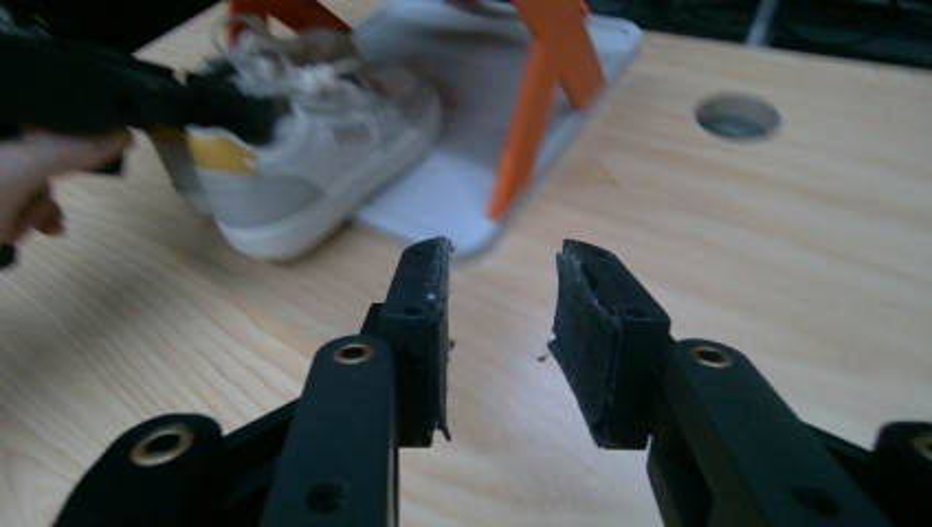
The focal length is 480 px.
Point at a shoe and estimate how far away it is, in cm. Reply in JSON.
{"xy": [289, 185], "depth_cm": 23.4}
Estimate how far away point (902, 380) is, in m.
0.19
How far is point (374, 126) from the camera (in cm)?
26.0
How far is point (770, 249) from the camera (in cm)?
23.4
